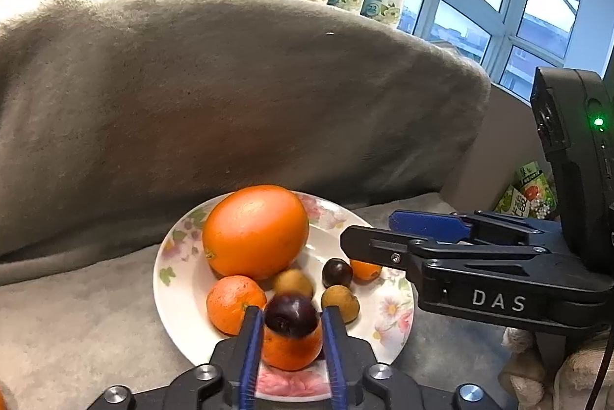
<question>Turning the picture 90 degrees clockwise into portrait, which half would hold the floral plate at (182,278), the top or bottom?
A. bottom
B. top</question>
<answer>B.</answer>
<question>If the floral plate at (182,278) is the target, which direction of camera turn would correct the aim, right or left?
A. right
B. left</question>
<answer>B.</answer>
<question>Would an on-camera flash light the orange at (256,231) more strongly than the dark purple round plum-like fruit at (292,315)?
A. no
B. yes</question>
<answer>A.</answer>
